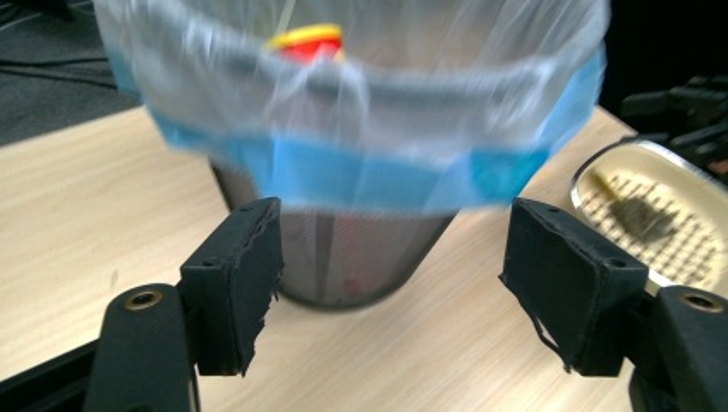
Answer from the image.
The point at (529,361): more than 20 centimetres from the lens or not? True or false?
true

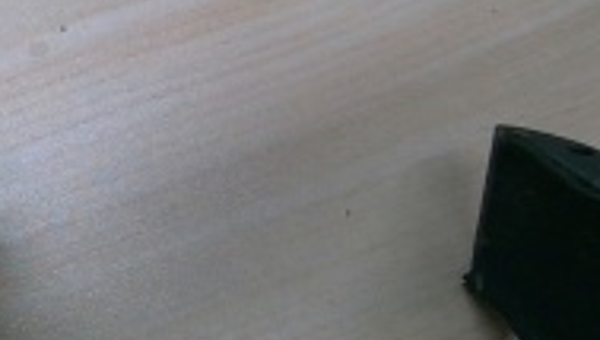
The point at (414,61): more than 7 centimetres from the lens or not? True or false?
true

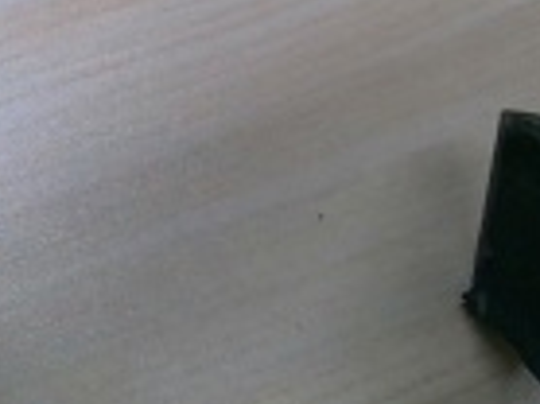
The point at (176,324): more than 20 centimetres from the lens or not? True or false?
false

